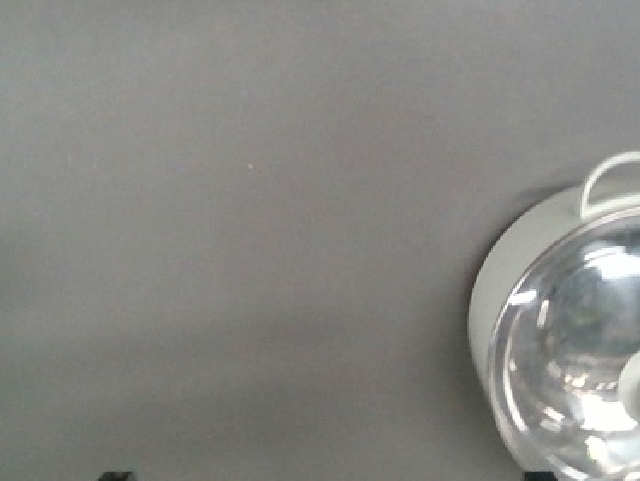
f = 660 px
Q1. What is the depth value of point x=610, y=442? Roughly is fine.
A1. 19 in

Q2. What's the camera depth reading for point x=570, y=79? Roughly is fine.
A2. 22 in

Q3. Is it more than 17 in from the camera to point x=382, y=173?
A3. yes

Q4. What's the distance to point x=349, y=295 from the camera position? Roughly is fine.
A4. 24 in

